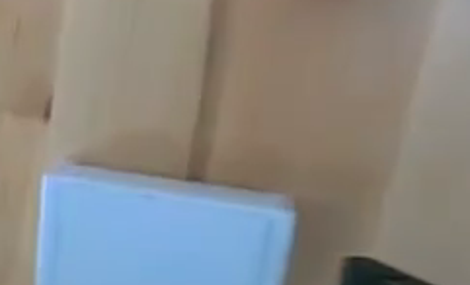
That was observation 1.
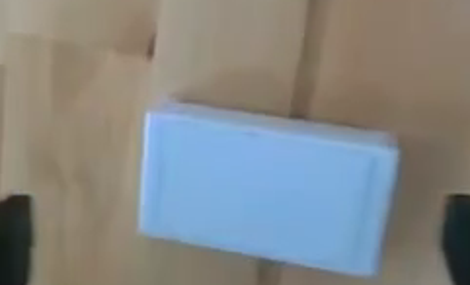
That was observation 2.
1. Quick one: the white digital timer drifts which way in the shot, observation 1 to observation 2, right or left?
right
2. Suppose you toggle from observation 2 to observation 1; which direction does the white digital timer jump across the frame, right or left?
left
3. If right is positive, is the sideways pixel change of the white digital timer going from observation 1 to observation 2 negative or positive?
positive
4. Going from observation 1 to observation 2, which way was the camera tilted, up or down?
down
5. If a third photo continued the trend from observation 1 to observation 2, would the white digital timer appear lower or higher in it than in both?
higher
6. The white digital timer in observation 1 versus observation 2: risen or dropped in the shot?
dropped
